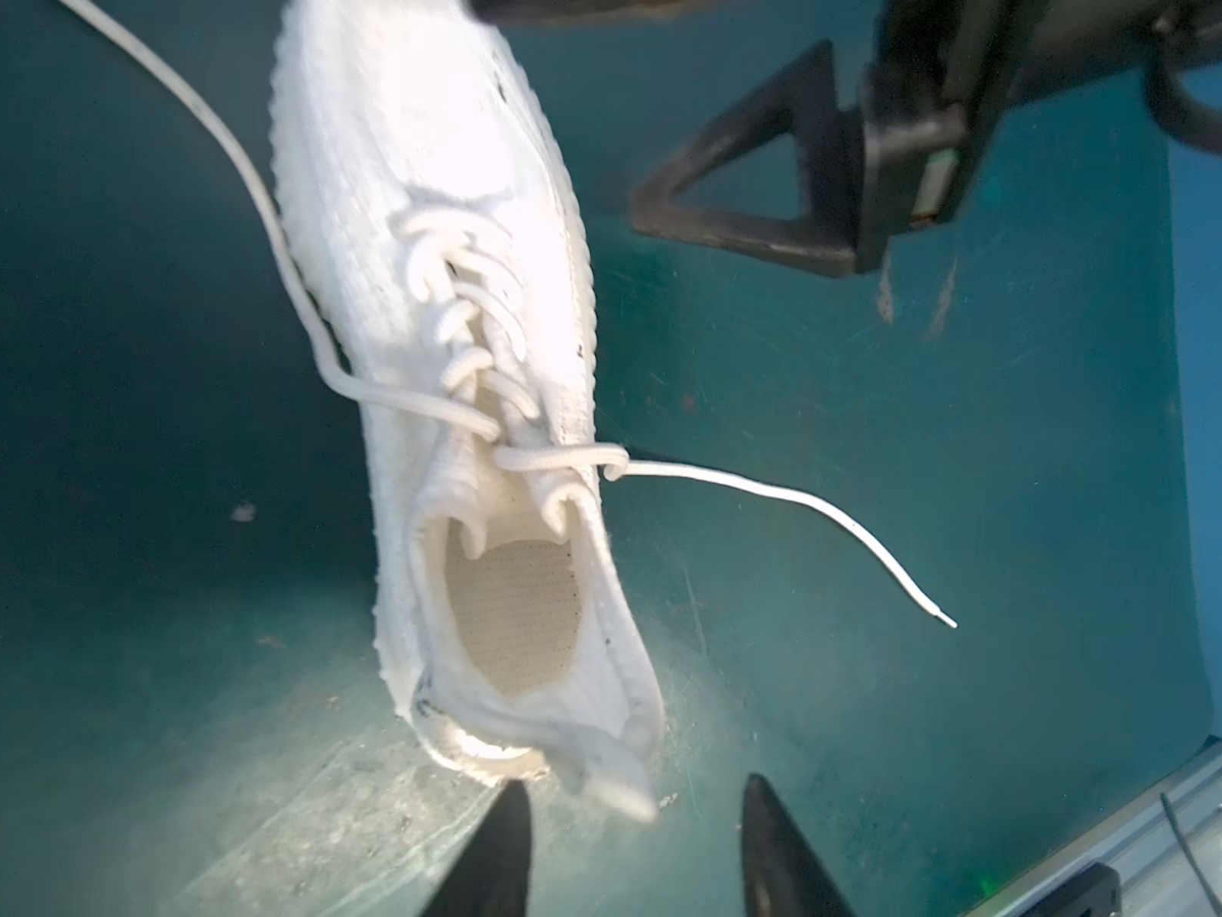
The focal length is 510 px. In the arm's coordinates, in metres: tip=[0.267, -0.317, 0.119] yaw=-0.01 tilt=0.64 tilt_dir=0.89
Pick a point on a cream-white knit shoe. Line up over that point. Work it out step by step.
Cream-white knit shoe: pixel (434, 199)
Where the gripper would land: (630, 792)
Error right in the picture: about -0.029 m
Error up in the picture: about 0.133 m
Picture right, in the arm's axes = (cos(yaw), sin(yaw)) = (cos(-0.01), sin(-0.01)) = (1.000, -0.010)
Picture up, in the arm's axes = (-sin(yaw), cos(yaw)) = (0.010, 1.000)
Move = error right * picture right + error up * picture up = -0.029 * (1.000, -0.010) + 0.133 * (0.010, 1.000) = (-0.028, 0.133) m
Target = tip + move = (0.267, -0.317) + (-0.028, 0.133) = (0.239, -0.184) m
Length of the move = sqrt((-0.028)^2 + 0.133^2) = 0.136 m
Lined up to begin with (within 0.02 m)? 0.136 >= 0.02, so no
